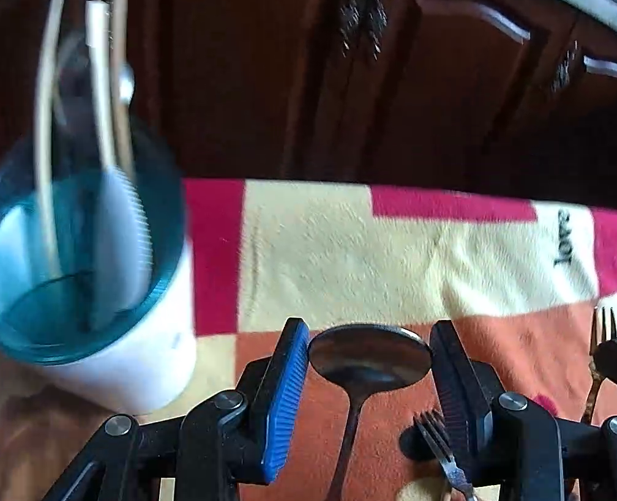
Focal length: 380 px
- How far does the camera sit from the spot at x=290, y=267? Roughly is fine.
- 274 millimetres
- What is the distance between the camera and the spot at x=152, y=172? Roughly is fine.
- 174 millimetres
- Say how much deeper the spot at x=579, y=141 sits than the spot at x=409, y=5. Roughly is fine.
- 210 millimetres
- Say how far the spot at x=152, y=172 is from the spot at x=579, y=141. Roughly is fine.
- 932 millimetres
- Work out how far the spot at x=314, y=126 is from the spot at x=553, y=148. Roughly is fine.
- 568 millimetres
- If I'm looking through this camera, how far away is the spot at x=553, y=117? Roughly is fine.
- 667 millimetres
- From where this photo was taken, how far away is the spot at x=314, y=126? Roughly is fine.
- 687 millimetres
